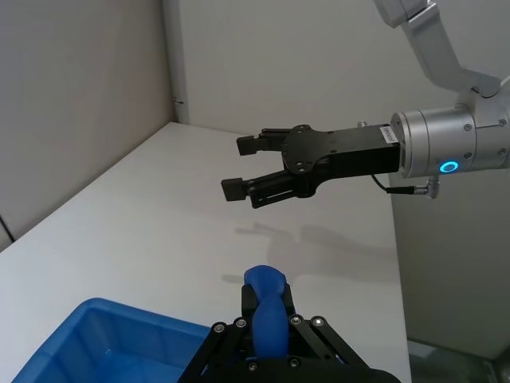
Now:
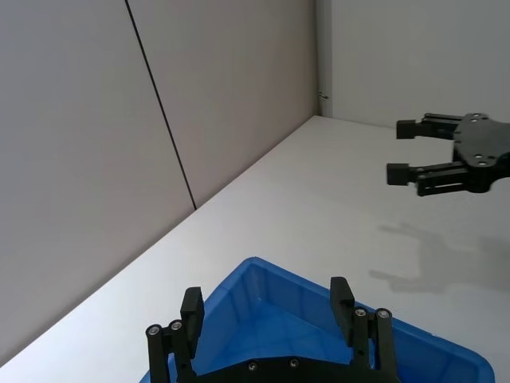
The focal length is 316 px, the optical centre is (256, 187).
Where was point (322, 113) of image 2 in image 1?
[178, 119]
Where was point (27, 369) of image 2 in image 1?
out of view
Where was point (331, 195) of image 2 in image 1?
[191, 206]
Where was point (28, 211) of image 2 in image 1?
out of view
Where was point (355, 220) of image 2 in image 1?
[219, 232]
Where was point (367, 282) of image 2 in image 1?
[238, 298]
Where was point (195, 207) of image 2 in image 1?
[12, 239]
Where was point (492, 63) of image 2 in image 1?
[326, 75]
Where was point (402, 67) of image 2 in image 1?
[252, 74]
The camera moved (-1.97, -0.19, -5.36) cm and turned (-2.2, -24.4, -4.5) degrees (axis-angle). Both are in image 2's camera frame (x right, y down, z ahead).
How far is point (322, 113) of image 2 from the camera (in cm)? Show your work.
Same point in image 1: (178, 119)
Lens distortion: small
Corrected for the turn = (178, 119) rotated by (2.2, 24.4, 4.5) degrees = (321, 106)
Disparity in y = 106 - 113 = -7 px, too small to triangulate
Depth by eye ≈ 79.0 cm
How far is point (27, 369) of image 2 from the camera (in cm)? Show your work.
Same point in image 1: out of view, so can't triangulate
Depth by eye ≈ 36.2 cm
